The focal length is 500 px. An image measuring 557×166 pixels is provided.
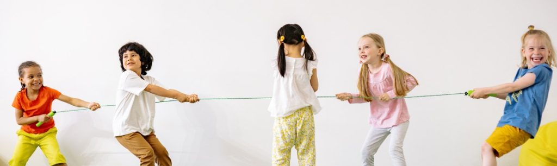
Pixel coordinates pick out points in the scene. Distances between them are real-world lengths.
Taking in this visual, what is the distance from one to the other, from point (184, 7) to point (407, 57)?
1884mm

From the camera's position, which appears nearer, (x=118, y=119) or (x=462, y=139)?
(x=118, y=119)

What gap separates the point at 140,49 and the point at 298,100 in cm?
130

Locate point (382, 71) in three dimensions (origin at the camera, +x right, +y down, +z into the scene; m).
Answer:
(0.66, -0.07, 3.18)

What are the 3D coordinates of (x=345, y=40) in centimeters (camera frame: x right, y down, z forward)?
(54, -34, 399)

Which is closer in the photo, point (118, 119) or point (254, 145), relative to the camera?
point (118, 119)

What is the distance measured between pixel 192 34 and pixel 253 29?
0.52m

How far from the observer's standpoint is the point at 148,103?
346cm

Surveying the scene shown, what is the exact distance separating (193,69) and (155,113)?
495 millimetres

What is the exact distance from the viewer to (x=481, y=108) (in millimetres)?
3988

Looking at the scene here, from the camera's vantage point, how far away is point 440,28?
3971 mm

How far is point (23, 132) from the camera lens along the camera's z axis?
382cm

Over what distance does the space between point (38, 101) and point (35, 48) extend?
730 millimetres

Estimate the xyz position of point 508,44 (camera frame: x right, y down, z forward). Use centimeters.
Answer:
(183, -31, 395)

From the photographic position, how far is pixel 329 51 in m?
4.00

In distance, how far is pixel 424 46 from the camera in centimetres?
397

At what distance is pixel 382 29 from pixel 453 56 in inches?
24.0

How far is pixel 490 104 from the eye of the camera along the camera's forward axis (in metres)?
4.00

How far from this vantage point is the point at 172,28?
13.7ft

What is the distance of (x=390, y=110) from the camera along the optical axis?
3182mm

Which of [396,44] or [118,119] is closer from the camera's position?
[118,119]
